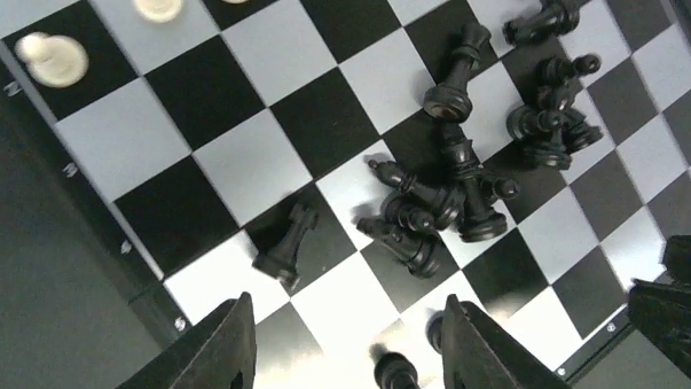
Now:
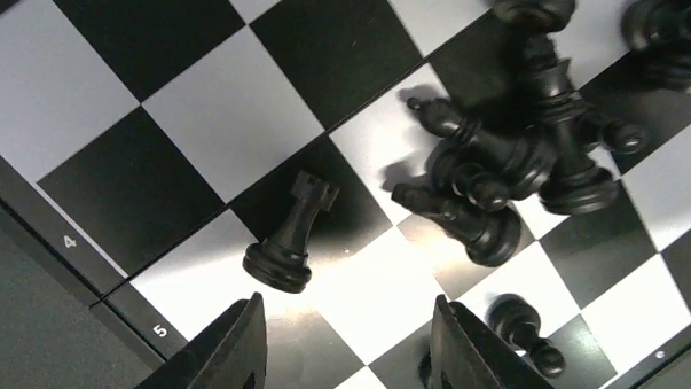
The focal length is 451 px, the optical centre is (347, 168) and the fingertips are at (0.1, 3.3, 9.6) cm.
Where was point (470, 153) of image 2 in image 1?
[409, 198]
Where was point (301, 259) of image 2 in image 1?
[294, 262]
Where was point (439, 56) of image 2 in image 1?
[389, 135]
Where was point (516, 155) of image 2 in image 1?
[438, 198]
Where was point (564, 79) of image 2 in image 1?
[469, 152]
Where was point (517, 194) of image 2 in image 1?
[440, 224]
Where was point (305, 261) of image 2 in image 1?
[296, 265]
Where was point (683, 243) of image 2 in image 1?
[567, 279]
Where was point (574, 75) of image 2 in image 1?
[477, 152]
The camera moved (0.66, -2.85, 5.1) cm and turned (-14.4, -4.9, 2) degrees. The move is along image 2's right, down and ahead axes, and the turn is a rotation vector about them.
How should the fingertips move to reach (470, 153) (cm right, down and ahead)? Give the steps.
Same point in image 1: (409, 198)
Lens distortion: small
Corrected for the turn = (409, 198) rotated by (14.4, 4.9, -2) degrees = (449, 80)
Parallax in y = 80 − 153 = -73 px
Pixels from centre = 80 − 168 = -88 px
Depth = (focal length × move down − pixels from centre × move ahead) / parallax = (451 × (-2.85) − (-88) × 5.1) / (-73) = (-1285.35 − (-448.8)) / (-73) = -836.55 / (-73) = 11.5 cm
Right of the camera = (x − centre x) × depth / focal length = (470 − 347) × 11.5 / 451 = 3.1 cm
Down from the camera = (y − centre y) × depth / focal length = (153 − 168) × 11.5 / 451 = -0.4 cm
Offset = (right, down, depth) − fingertips = (3.1, -0.4, 11.5) − (0.1, 3.3, 9.6) = (3.0, -3.7, 1.9) cm
Between the fingers? no
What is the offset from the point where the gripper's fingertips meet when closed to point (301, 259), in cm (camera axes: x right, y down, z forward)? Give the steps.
Same point in image 1: (294, 262)
Lens distortion: small
Corrected for the turn = (294, 262) rotated by (14.4, 4.9, -2) degrees = (335, 148)
Parallax in y = 148 − 259 = -111 px
Pixels from centre = 148 − 168 = -20 px
Depth = (focal length × move down − pixels from centre × move ahead) / parallax = (451 × (-2.85) − (-20) × 5.1) / (-111) = (-1285.35 − (-102)) / (-111) = -1183.35 / (-111) = 10.7 cm
Right of the camera = (x − centre x) × depth / focal length = (301 − 347) × 10.7 / 451 = -1.1 cm
Down from the camera = (y − centre y) × depth / focal length = (259 − 168) × 10.7 / 451 = 2.2 cm
Offset = (right, down, depth) − fingertips = (-1.1, 2.2, 10.7) − (0.1, 3.3, 9.6) = (-1.2, -1.1, 1.1) cm
Between the fingers? no
